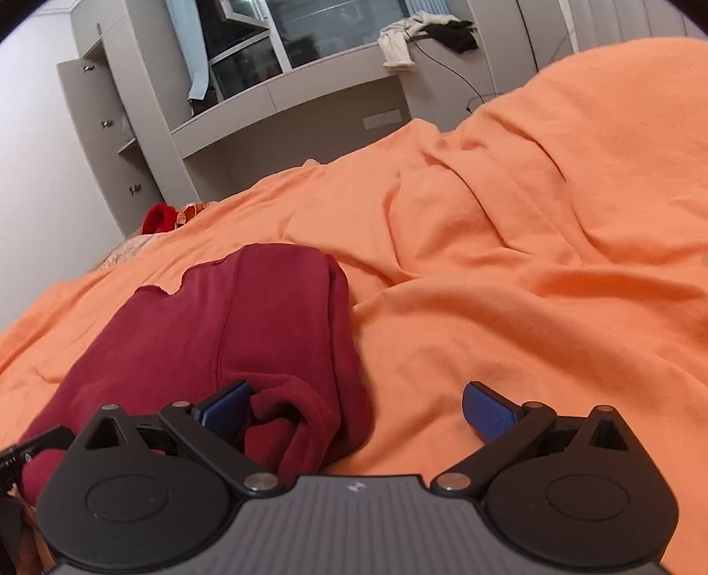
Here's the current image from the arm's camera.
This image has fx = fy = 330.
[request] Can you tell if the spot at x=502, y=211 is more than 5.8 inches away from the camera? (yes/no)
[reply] yes
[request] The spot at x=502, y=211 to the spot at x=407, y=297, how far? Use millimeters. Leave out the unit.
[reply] 116
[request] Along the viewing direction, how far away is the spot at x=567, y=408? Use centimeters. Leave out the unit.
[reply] 11.6
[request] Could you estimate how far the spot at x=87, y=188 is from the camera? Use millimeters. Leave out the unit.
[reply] 1456
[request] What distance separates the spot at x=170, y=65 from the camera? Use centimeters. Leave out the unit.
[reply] 148.1
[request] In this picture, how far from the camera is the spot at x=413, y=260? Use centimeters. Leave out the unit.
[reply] 25.4
